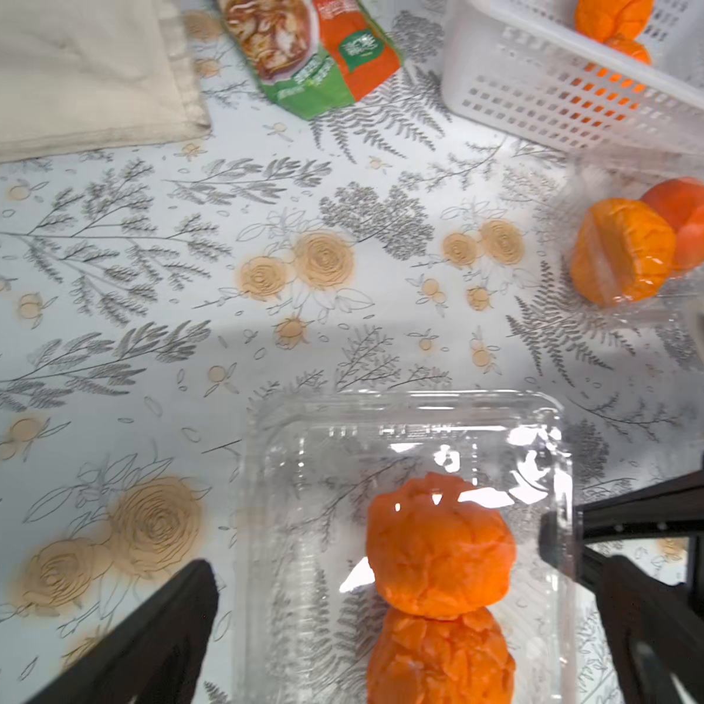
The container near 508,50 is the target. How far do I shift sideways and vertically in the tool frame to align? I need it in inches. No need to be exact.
3 to the right / 5 up

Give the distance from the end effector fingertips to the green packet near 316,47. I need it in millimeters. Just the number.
351

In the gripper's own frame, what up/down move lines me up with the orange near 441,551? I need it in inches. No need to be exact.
2 down

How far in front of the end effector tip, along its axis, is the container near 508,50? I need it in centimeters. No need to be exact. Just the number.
27

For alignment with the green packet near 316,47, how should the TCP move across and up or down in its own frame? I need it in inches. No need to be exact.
3 to the left / 6 up

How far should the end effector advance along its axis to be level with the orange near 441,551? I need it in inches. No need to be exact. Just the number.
2

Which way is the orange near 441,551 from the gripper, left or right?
right

